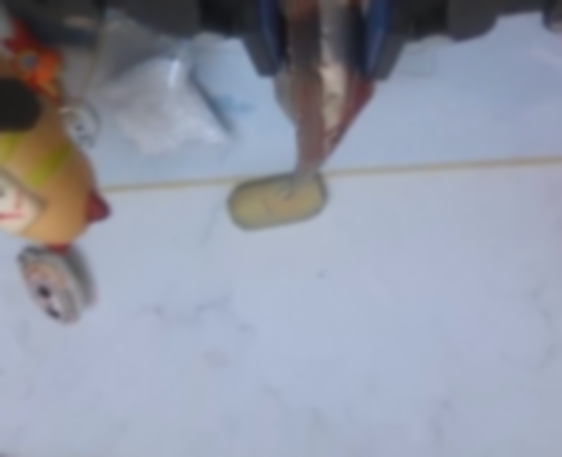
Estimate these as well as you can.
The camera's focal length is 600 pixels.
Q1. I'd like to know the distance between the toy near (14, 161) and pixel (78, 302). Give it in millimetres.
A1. Straight-line distance, the toy near (14, 161) to pixel (78, 302): 209 mm.

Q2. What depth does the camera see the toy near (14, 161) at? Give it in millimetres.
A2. The photo places the toy near (14, 161) at a depth of 179 mm.

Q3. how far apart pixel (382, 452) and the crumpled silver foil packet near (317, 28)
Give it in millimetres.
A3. Going straight from pixel (382, 452) to the crumpled silver foil packet near (317, 28) covers 365 mm.

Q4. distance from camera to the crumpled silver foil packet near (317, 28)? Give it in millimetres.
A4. The crumpled silver foil packet near (317, 28) is at a depth of 141 mm.

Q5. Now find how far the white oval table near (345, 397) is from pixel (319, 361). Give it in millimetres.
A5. Measured in 3D, the distance from pixel (319, 361) to the white oval table near (345, 397) is 37 mm.

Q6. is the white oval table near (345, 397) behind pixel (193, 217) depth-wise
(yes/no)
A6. yes

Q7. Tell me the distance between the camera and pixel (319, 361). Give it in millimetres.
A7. Pixel (319, 361) appears at a camera distance of 387 mm.

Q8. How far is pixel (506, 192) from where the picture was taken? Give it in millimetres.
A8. Seen from the camera, pixel (506, 192) lies at a depth of 298 mm.

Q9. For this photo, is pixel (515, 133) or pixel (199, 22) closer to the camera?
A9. Looking at pixel (515, 133) and pixel (199, 22), what sits nearer the lens is pixel (199, 22).

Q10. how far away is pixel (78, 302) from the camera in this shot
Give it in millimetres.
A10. The distance between the lens and pixel (78, 302) is 371 mm.

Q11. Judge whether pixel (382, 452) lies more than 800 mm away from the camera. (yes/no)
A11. no

